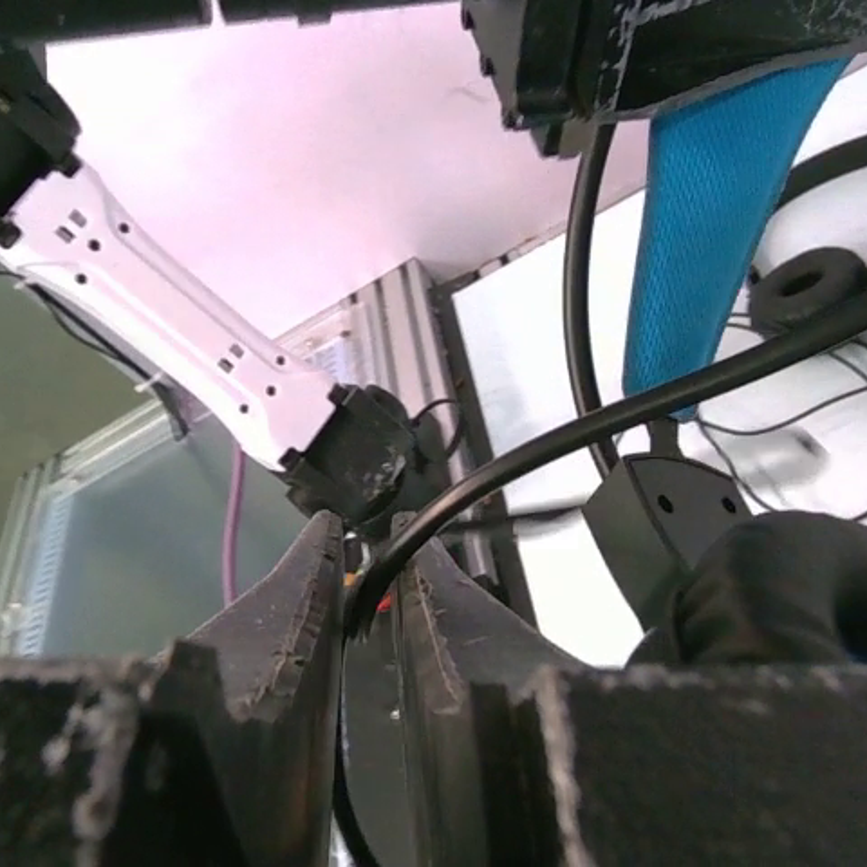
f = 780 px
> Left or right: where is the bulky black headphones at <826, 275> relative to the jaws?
right
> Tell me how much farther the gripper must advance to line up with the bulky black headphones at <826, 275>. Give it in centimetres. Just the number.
27.5
